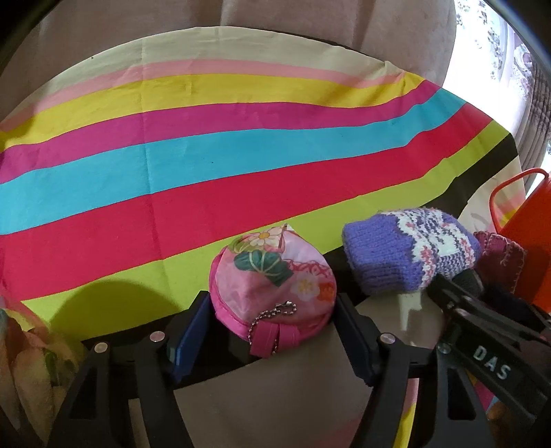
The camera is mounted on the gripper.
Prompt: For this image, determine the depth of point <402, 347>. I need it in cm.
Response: 6.4 cm

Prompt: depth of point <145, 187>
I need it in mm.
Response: 165 mm

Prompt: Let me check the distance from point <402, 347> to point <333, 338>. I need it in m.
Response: 0.054 m

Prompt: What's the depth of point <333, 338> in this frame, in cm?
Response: 11.3 cm

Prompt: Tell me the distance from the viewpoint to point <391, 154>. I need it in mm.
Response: 277 mm

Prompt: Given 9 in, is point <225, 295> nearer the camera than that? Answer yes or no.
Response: Yes

